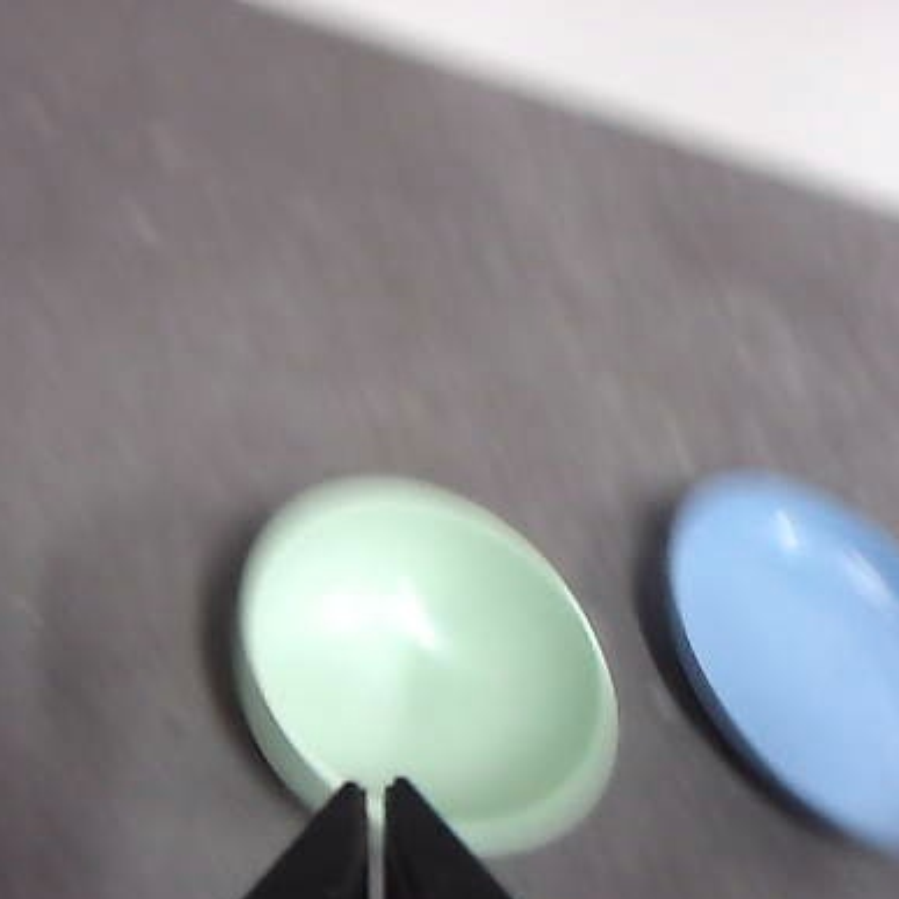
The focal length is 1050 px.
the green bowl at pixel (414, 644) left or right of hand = right
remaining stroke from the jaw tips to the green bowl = 26.6 cm
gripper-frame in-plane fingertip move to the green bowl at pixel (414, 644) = 1.3 cm right; 10.3 cm down
